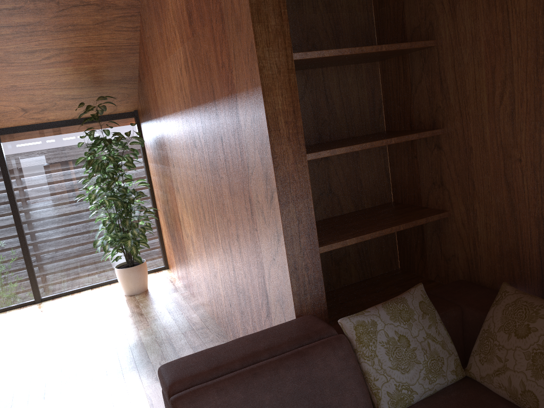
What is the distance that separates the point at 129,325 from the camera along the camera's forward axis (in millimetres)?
3405

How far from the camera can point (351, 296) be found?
2319 mm

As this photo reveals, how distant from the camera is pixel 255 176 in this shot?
1961mm

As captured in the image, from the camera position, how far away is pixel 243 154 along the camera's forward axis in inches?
80.1

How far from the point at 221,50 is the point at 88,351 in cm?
218

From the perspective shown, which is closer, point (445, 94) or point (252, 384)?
point (252, 384)

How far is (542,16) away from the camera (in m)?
1.58

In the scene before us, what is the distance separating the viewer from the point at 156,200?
4456mm

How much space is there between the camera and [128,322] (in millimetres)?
3476

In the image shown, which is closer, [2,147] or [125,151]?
[2,147]

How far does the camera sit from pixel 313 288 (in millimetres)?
1900

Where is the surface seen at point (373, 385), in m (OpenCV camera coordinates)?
(0.31, 0.59, 1.56)

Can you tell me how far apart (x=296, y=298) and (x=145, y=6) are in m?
2.35

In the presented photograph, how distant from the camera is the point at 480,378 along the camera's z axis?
5.28 ft

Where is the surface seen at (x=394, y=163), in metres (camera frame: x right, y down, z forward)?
(0.60, -0.23, 2.45)

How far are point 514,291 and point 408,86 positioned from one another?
1073mm

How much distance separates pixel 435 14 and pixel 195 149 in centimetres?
147

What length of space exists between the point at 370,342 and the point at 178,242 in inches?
102

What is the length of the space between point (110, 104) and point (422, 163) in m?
2.98

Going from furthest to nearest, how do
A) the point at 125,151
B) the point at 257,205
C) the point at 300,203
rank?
1. the point at 125,151
2. the point at 257,205
3. the point at 300,203

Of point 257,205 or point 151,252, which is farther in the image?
point 151,252

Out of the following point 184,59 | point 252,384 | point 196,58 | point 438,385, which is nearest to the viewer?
point 252,384

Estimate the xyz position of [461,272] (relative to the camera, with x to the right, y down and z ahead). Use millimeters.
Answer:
(841, 306, 2180)
